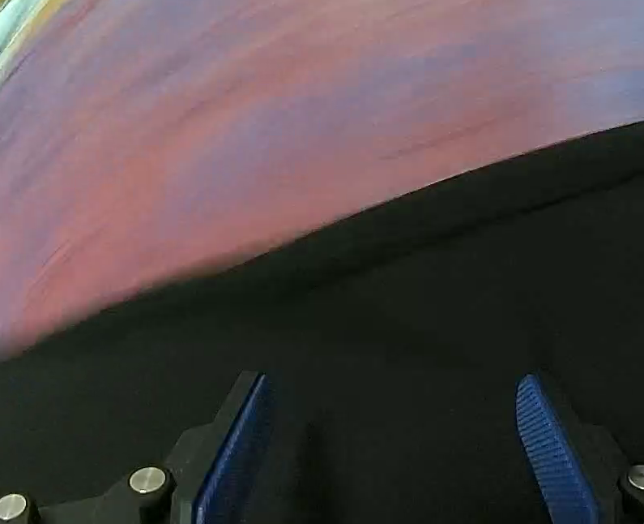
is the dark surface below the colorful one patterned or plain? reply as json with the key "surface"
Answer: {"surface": "plain"}
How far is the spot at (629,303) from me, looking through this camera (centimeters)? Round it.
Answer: 9 centimeters
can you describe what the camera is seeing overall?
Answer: a smooth black surface that looks like fabric fills the lower part of the view, with a streaky pink and purple surface above it. two gripper fingers with blue ribbed pads reach in from the bottom, and nothing is held between them.
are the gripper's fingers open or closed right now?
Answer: they're open
